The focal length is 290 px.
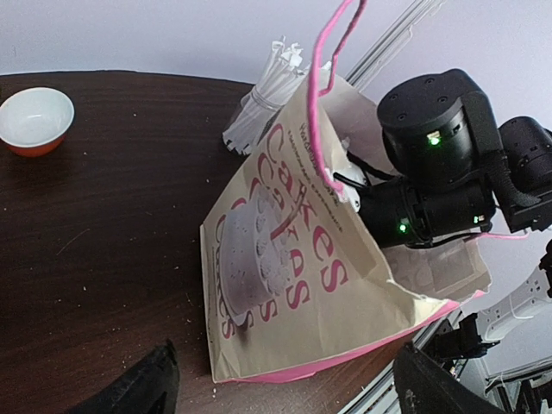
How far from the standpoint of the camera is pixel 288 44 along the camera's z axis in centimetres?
63.2

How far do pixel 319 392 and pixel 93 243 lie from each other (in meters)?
0.363

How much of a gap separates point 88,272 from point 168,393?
27.4 centimetres

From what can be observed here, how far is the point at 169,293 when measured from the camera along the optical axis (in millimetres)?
329

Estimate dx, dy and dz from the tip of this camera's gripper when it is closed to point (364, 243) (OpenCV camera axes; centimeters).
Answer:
(3.8, -3.9, 4.4)

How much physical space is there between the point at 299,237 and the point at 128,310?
0.772ft

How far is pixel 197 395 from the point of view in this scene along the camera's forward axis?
11.02 inches

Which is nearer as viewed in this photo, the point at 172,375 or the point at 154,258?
the point at 172,375

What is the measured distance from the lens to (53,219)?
28.3 cm

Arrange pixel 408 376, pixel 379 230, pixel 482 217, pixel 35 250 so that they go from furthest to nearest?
pixel 35 250, pixel 379 230, pixel 482 217, pixel 408 376

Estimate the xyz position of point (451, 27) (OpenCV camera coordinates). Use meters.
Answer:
(0.458, -0.515, 0.587)

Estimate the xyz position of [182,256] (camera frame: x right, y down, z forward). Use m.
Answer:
(-0.134, 0.054, 0.364)

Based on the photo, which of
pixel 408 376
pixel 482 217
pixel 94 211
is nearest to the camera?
pixel 408 376

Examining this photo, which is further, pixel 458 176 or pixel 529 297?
pixel 529 297

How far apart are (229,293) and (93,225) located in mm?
204

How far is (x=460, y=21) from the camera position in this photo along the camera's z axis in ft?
1.852

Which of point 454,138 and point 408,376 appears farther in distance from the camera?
point 454,138

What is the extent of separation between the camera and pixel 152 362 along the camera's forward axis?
0.076 metres

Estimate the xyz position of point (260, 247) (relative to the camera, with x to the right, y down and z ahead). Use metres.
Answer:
(-0.019, 0.025, 0.231)

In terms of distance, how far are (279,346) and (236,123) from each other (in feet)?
1.281

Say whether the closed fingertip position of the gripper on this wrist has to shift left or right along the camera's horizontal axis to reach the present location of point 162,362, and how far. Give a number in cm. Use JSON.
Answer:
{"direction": "left", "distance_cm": 4.1}

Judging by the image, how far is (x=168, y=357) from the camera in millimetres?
86

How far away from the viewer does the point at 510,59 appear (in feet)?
1.628

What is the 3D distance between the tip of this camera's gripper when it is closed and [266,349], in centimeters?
12.5

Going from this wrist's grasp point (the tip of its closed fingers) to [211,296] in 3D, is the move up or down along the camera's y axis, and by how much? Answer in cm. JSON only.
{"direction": "down", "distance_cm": 3.8}

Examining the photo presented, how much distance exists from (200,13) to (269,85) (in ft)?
0.827

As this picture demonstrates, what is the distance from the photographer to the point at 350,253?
0.148 meters
